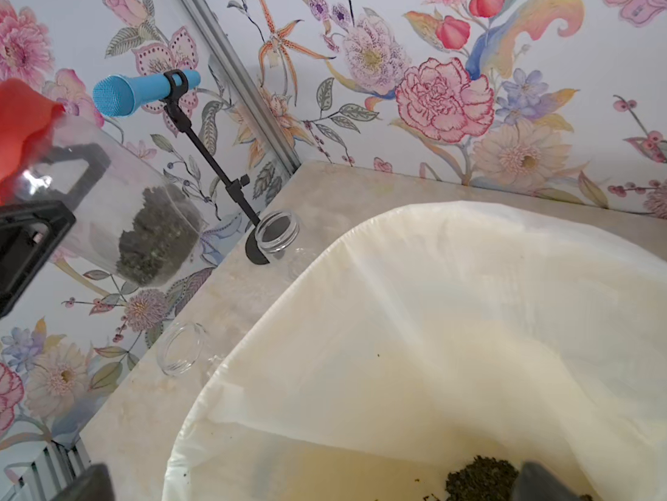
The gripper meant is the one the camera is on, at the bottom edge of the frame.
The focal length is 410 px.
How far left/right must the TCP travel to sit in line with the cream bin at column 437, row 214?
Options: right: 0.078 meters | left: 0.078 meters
right: 0.078 meters
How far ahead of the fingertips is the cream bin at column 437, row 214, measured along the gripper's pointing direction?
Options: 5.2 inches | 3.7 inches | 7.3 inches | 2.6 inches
7.3 inches
